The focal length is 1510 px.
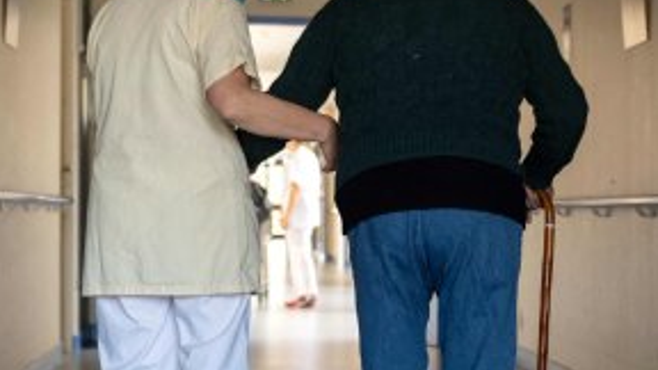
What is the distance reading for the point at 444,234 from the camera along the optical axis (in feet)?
10.3

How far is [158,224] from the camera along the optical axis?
3339mm

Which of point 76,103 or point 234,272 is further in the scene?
point 76,103

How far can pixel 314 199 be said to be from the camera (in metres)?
14.1

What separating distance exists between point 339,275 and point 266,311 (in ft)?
26.2

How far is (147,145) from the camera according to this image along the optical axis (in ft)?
11.1

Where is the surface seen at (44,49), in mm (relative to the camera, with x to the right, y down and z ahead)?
(-1499, -717, 8178)

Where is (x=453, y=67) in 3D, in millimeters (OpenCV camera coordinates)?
(260, -246, 3155)

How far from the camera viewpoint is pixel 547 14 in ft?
27.8

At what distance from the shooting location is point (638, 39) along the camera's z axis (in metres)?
6.23

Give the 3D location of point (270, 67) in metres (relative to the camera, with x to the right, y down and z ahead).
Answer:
(-0.84, -1.71, 22.20)

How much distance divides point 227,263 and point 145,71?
1.51 ft

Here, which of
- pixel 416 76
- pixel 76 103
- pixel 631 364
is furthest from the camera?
pixel 76 103

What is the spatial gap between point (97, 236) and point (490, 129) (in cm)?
91

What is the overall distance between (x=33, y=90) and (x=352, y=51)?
4.79 m

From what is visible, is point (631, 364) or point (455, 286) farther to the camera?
point (631, 364)

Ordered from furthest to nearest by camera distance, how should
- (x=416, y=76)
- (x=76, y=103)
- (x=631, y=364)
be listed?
(x=76, y=103) > (x=631, y=364) > (x=416, y=76)

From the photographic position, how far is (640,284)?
617 cm

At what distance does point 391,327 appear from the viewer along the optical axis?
3.21 meters

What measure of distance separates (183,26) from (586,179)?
447 cm

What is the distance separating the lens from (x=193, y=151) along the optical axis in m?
3.37

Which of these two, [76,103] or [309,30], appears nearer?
[309,30]

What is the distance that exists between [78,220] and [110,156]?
22.5 feet
